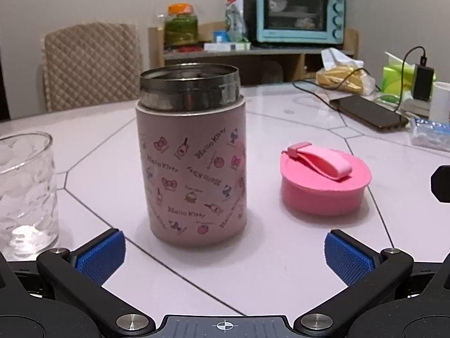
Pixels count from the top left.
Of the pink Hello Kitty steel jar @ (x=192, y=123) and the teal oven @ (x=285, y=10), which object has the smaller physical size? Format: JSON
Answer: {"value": "pink Hello Kitty steel jar"}
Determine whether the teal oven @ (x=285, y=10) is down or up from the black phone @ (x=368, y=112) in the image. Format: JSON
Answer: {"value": "up"}
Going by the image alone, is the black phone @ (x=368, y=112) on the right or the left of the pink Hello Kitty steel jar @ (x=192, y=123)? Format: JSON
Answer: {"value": "right"}
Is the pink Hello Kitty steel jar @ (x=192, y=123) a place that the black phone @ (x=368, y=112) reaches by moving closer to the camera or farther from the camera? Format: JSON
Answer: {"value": "closer"}
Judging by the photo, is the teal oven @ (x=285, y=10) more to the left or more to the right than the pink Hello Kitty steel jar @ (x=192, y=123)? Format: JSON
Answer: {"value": "right"}
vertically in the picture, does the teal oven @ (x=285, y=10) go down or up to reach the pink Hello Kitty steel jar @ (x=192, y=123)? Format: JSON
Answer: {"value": "down"}
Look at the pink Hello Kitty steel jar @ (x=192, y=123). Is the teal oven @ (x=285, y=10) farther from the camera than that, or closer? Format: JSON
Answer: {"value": "farther"}
